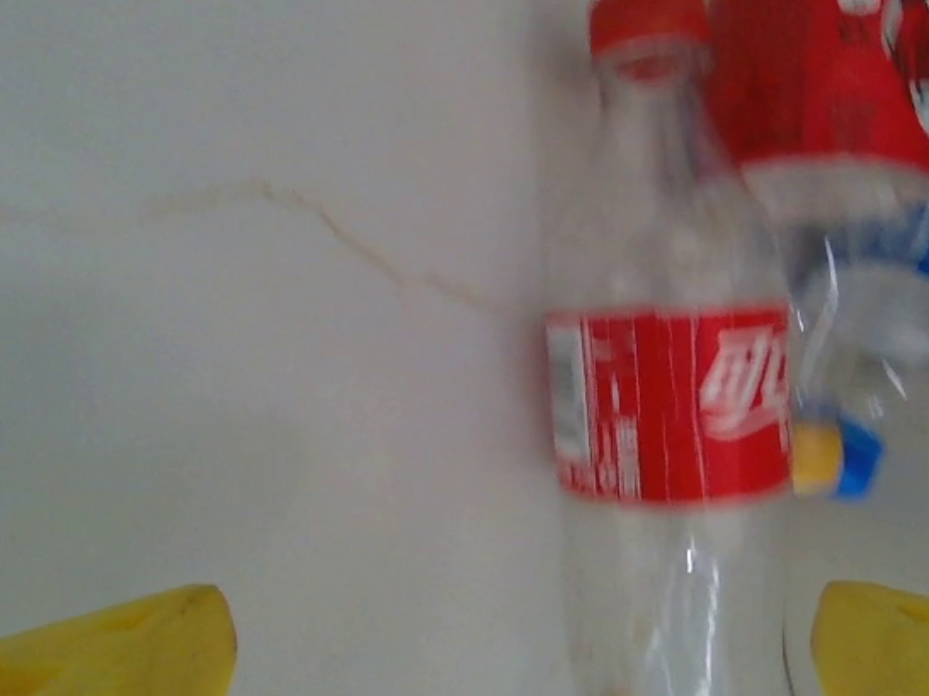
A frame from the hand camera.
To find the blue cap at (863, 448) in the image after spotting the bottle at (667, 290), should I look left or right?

right

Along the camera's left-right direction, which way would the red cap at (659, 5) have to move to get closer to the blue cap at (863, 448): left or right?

right

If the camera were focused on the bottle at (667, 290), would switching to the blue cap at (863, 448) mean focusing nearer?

no

